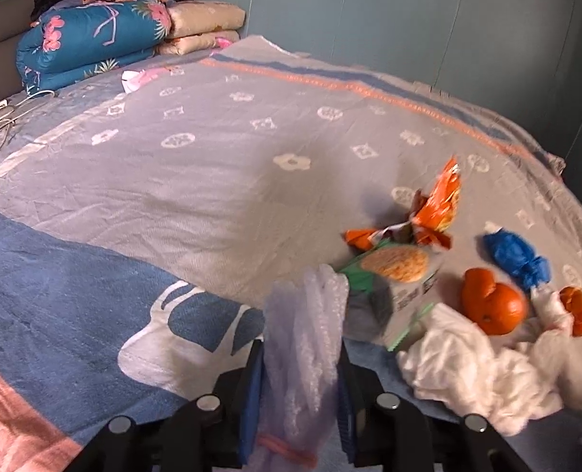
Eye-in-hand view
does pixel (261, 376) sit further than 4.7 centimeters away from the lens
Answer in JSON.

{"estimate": true}

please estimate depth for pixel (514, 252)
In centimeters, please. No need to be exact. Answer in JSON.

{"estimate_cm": 25}

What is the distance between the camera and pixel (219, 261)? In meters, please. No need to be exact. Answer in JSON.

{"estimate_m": 0.22}

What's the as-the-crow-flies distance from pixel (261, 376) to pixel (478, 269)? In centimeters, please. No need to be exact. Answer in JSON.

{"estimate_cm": 21}

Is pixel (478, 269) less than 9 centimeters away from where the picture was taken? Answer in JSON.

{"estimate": false}

